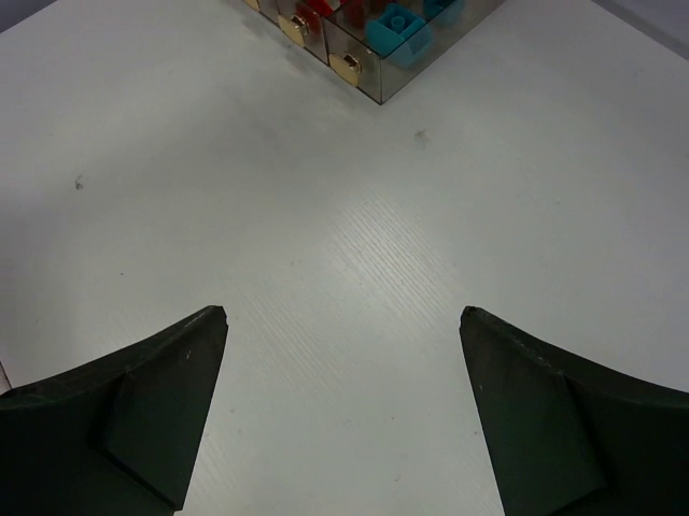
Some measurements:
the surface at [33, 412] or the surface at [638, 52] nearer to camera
the surface at [33, 412]
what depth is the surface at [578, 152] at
39.5 cm
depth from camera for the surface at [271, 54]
47.7 cm
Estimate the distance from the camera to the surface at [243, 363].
35.5 cm
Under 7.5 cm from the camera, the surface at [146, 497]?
no
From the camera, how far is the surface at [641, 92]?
41.1 cm
